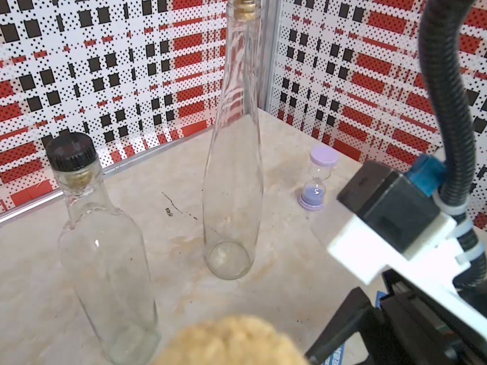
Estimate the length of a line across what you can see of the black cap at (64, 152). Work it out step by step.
Real span ~ 2.8 cm
Edges: (48, 158), (92, 142)
Span in the image = sqrt((92 - 48)**2 + (158 - 142)**2) = 47 px
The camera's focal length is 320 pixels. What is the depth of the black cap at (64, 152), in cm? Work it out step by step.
Depth = focal length * real span / span in the image = 320 * 2.8 / 47 = 19.1 cm
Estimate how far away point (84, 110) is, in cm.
58.3
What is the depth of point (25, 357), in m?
0.376
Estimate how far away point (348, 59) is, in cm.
64.7
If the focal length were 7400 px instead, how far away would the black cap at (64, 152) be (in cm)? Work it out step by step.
Depth = focal length * real span / span in the image = 7400 * 2.8 / 47 = 440.9 cm
